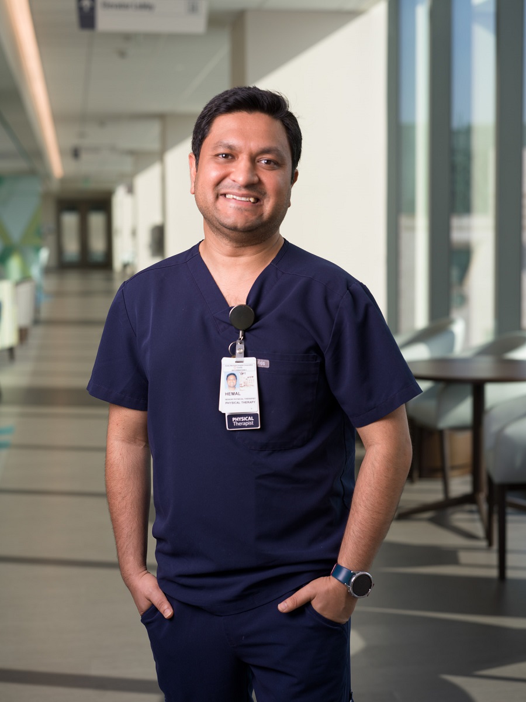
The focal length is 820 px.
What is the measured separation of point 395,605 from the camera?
342 cm

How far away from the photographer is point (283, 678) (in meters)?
1.43

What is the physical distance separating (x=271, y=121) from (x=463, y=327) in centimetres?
477

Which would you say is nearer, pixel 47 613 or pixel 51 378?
pixel 47 613

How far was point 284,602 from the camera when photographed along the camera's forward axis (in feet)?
4.64

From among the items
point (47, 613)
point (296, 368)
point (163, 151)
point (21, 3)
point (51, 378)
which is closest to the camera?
point (296, 368)

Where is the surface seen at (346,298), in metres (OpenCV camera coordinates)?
(0.14, -0.09, 1.40)

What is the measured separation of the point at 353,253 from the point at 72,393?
333 cm

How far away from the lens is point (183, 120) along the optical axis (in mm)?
14750

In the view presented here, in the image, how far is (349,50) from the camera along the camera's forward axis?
7.69 metres

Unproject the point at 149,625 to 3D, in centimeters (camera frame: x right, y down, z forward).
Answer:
(-21, 51, 152)

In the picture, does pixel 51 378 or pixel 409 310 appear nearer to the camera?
pixel 409 310

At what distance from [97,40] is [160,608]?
8.39 m

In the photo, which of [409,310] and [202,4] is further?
[409,310]

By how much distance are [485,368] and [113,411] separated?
3153 mm

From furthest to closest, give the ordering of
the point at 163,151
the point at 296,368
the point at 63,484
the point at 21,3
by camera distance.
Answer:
1. the point at 163,151
2. the point at 21,3
3. the point at 63,484
4. the point at 296,368

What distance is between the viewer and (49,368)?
10.3m

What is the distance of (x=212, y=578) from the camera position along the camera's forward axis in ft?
4.75

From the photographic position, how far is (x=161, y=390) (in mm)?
1481

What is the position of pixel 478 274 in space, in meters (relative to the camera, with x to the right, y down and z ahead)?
(1.68, -0.60, 6.36)

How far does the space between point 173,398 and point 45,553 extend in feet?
9.55

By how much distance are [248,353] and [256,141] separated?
37 cm

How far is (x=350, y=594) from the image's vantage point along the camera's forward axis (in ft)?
4.67
